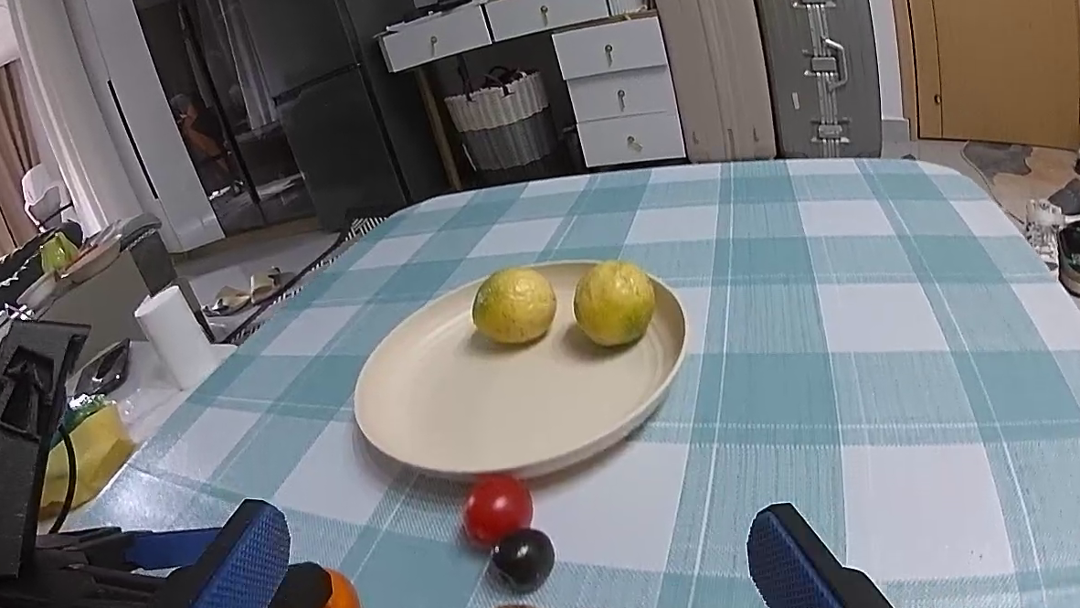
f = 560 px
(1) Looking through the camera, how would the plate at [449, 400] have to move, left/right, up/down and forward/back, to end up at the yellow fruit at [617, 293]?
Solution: Right 9 cm / up 6 cm / back 3 cm
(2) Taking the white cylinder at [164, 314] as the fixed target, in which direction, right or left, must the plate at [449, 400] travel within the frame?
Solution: Left
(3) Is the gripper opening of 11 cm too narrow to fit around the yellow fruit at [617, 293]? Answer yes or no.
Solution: No
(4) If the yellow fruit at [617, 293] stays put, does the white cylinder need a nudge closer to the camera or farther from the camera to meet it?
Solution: Closer
